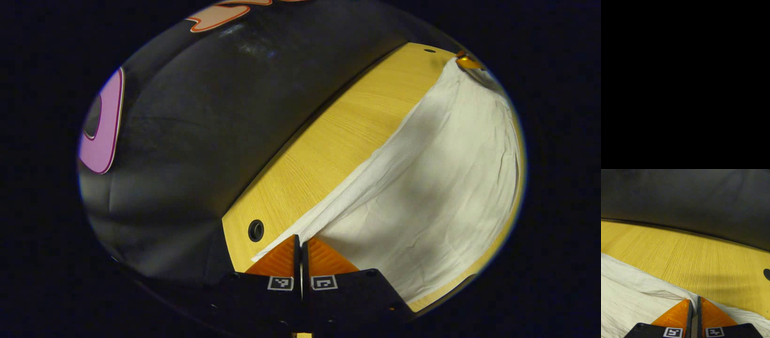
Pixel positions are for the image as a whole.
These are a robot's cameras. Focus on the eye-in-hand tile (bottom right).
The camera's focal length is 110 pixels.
Between point (719, 320) and point (678, 204), the one closer to the camera is point (719, 320).
The extra depth of the bench at (689, 255) over point (626, 291) is 4 inches.
Comparing point (699, 203) and point (700, 293), the smaller distance from the camera belongs to point (700, 293).
